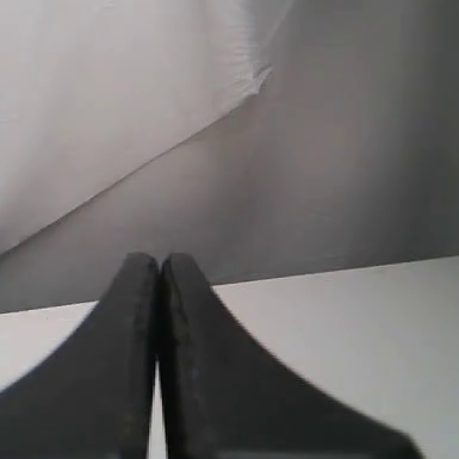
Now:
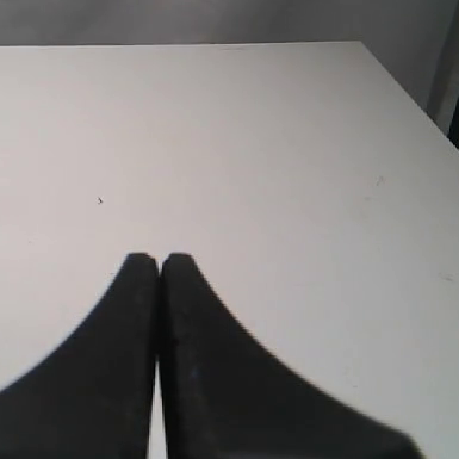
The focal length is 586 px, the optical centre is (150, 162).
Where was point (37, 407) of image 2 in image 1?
on the gripper
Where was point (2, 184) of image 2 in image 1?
hidden
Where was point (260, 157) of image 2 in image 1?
[423, 407]
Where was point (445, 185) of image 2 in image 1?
out of view
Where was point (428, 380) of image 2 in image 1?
out of view
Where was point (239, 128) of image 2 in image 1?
[395, 371]
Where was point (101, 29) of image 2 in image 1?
[242, 255]
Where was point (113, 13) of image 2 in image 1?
[252, 240]
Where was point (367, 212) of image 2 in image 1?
out of view
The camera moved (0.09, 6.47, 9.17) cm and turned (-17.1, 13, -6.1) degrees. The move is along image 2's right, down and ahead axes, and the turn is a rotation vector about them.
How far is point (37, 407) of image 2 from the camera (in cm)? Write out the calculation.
Same point in image 1: it moves with the camera, so can't triangulate
Depth ≈ 6.2 cm
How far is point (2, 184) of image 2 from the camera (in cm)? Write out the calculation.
Same point in image 1: hidden, so can't triangulate
Depth ≈ 44.9 cm
